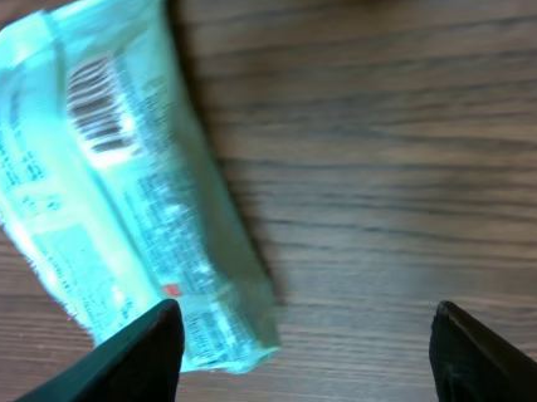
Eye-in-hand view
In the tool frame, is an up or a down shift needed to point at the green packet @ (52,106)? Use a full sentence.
For pointing at the green packet @ (52,106), the required vertical shift in the gripper's frame is up.
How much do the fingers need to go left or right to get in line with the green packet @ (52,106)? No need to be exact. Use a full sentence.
The TCP must translate sideways to align with the green packet @ (52,106), by 68 mm left.
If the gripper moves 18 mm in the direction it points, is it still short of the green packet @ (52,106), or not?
yes
